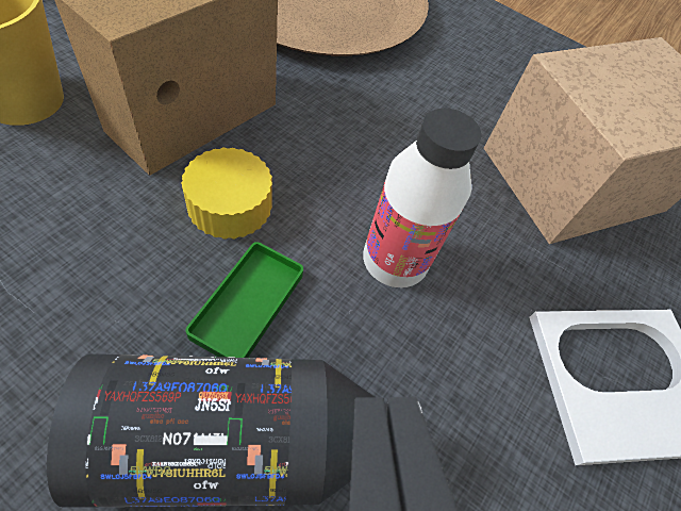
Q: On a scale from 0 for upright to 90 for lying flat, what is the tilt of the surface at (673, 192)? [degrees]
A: 0°
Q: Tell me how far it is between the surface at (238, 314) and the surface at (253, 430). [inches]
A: 4.2 inches
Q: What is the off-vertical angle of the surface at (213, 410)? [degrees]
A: 89°
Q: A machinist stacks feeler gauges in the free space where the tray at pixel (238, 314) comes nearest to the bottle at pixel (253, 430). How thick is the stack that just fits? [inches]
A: 0.6 inches
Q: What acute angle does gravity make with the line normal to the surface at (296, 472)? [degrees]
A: 44°
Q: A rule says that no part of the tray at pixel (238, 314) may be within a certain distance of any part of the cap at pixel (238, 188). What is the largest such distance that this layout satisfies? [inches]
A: 0.5 inches
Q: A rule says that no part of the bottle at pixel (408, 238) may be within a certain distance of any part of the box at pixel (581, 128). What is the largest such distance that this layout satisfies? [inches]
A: 3.8 inches
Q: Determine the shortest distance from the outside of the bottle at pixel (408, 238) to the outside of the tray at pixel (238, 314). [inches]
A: 1.8 inches
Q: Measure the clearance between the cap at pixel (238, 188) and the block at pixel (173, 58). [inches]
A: 1.1 inches
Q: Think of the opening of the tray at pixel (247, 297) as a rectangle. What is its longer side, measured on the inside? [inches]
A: 2.9 inches
